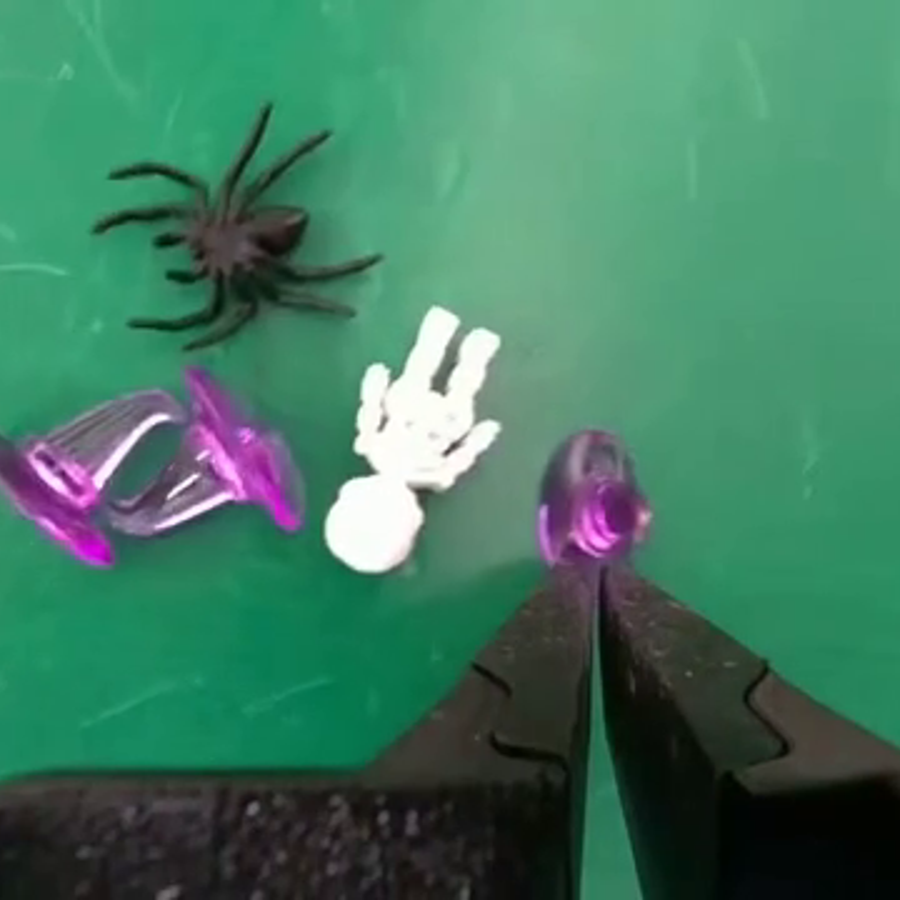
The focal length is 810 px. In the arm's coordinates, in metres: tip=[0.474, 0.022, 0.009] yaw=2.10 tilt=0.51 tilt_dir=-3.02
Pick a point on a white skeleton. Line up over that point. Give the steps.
White skeleton: at (408, 468)
Where the gripper would land: (578, 596)
Error right in the picture ≈ -0.025 m
Error up in the picture ≈ 0.017 m
Picture right, in the arm's axes = (cos(yaw), sin(yaw)) = (cos(2.10), sin(2.10)) = (-0.505, 0.863)
Picture up, in the arm's axes = (-sin(yaw), cos(yaw)) = (-0.863, -0.505)
Move = error right · picture right + error up · picture up = -0.025 · (-0.505, 0.863) + 0.017 · (-0.863, -0.505) = (-0.002, -0.030) m
Goal = tip + move = (0.474, 0.022) + (-0.002, -0.030) = (0.472, -0.008) m
Distance to move = √((-0.002)² + (-0.030)²) = 0.030 m
Lined up already (within 0.02 m)? 0.030 ≥ 0.02, so no
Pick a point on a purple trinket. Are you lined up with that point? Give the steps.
Purple trinket: at (588, 496)
Where the gripper would land: (578, 596)
Error right in the picture ≈ 0.001 m
Error up in the picture ≈ 0.015 m
Picture right, in the arm's axes = (cos(yaw), sin(yaw)) = (cos(2.10), sin(2.10)) = (-0.505, 0.863)
Picture up, in the arm's axes = (-sin(yaw), cos(yaw)) = (-0.863, -0.505)
Move = error right · picture right + error up · picture up = 0.001 · (-0.505, 0.863) + 0.015 · (-0.863, -0.505) = (-0.013, -0.007) m
Goal = tip + move = (0.474, 0.022) + (-0.013, -0.007) = (0.461, 0.015) m
Distance to move = √((-0.013)² + (-0.007)²) = 0.015 m
Lined up (within 0.02 m)? 0.015 < 0.02, so yes
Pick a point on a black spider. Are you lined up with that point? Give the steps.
Black spider: at (236, 238)
Where the gripper would land: (578, 596)
Error right in the picture ≈ -0.048 m
Error up in the picture ≈ 0.048 m
Picture right, in the arm's axes = (cos(yaw), sin(yaw)) = (cos(2.10), sin(2.10)) = (-0.505, 0.863)
Picture up, in the arm's axes = (-sin(yaw), cos(yaw)) = (-0.863, -0.505)
Move = error right · picture right + error up · picture up = -0.048 · (-0.505, 0.863) + 0.048 · (-0.863, -0.505) = (-0.017, -0.066) m
Goal = tip + move = (0.474, 0.022) + (-0.017, -0.066) = (0.457, -0.044) m
Distance to move = √((-0.017)² + (-0.066)²) = 0.068 m
Lined up (within 0.02 m)? 0.068 ≥ 0.02, so no
